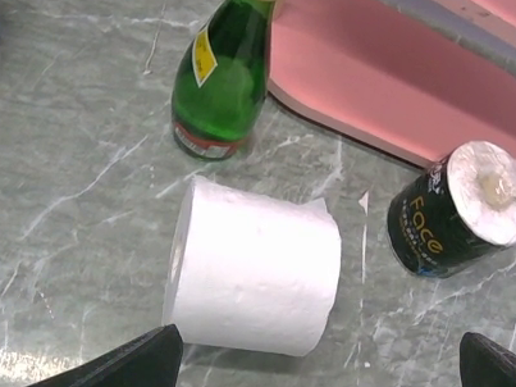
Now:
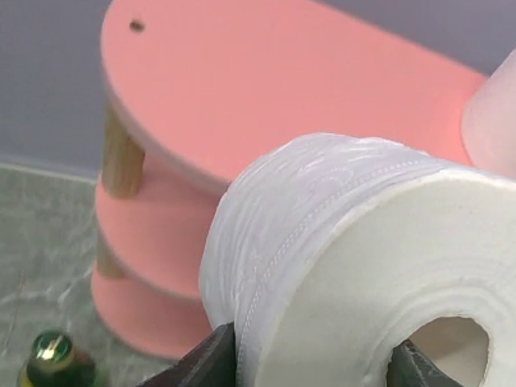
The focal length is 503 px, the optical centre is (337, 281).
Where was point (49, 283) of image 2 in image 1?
[192, 17]
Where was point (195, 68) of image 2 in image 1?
out of view
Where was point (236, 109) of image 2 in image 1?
out of view
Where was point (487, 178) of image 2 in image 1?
moved
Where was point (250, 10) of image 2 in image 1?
out of view
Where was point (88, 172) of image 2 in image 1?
out of view
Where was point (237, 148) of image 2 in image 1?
out of view
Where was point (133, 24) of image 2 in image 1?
out of view
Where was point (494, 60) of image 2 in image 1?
out of view
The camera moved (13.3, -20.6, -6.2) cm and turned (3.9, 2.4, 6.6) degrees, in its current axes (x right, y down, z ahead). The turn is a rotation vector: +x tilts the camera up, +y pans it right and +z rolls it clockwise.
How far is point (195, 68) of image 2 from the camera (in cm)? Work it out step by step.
Same point in image 1: out of view, so can't triangulate
Depth ≈ 29.2 cm
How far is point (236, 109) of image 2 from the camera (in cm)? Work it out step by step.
Same point in image 1: out of view, so can't triangulate
Depth ≈ 29.2 cm
